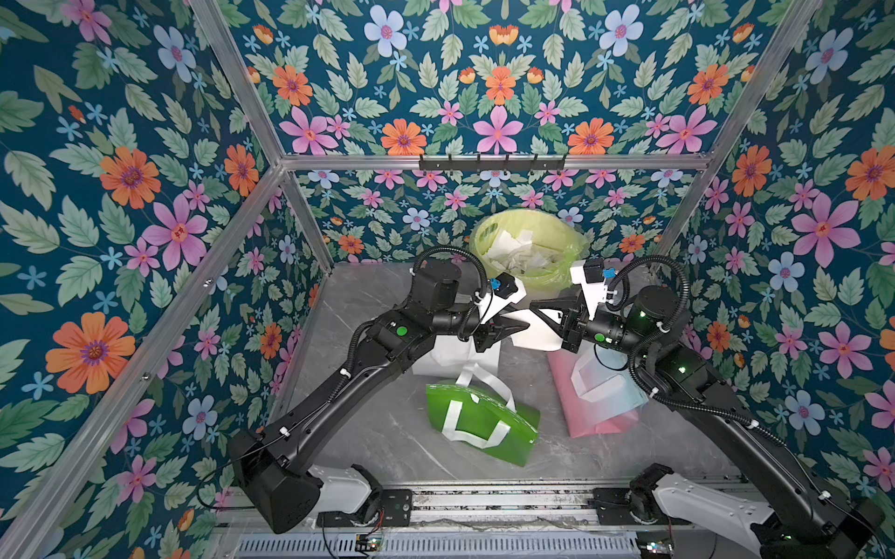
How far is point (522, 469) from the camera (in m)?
0.807
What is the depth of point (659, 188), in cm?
103.7
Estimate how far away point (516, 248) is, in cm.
100.8
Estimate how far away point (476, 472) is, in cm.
81.0
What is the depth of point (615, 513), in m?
0.742
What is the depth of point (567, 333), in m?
0.570
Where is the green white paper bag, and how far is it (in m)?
(478, 410), 0.690 m
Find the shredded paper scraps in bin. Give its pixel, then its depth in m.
(520, 255), 1.023 m
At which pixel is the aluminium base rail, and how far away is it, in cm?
(532, 508), 76.2 cm
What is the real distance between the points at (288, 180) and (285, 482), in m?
0.860
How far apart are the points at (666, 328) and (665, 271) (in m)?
0.873
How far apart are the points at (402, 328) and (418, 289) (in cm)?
6.2
